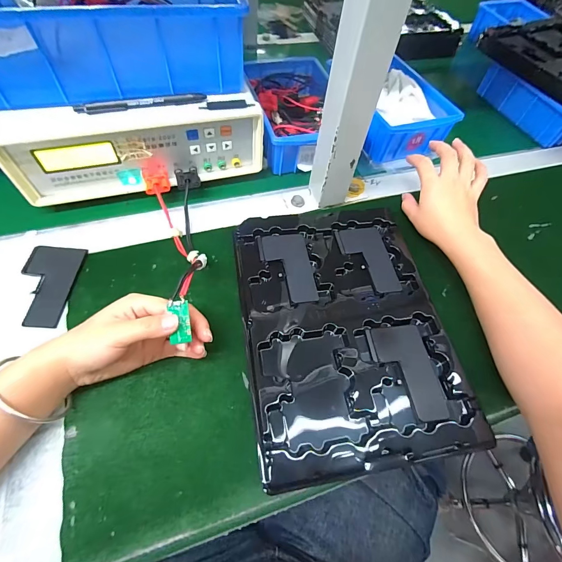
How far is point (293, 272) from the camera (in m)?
0.379
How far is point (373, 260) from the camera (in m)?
0.393
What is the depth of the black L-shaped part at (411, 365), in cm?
32.6
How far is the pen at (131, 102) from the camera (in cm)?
35.6
